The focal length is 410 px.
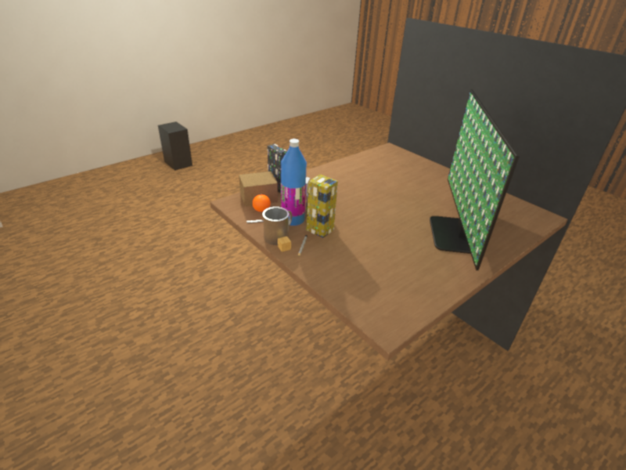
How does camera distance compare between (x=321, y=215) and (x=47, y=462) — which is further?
(x=47, y=462)

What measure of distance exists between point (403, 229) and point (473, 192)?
0.295 meters

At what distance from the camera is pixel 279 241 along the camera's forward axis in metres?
1.367

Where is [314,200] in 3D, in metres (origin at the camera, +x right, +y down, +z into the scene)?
(0.004, -0.116, 1.392)

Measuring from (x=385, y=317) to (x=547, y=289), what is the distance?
70.94 inches

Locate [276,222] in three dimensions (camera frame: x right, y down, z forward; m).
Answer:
(-0.120, -0.043, 1.348)

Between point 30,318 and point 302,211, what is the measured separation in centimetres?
164.7

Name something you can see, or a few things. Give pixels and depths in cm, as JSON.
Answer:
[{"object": "box", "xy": [321, 205], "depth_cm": 137.9}, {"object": "mug", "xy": [275, 226], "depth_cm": 135.8}, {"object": "monitor", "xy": [476, 183], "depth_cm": 129.7}]

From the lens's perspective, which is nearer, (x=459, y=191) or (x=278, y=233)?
(x=278, y=233)

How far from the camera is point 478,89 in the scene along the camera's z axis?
5.643 ft

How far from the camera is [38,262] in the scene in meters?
2.479

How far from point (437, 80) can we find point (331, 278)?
1.138 metres

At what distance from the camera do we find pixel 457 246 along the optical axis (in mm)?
1423

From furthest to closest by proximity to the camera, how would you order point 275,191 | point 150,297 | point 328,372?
point 150,297 > point 328,372 > point 275,191

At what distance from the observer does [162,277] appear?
2.415 metres

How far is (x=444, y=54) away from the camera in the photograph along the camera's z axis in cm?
178.1

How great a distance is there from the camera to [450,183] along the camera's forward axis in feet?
5.361

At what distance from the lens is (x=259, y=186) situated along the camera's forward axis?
1.572 m
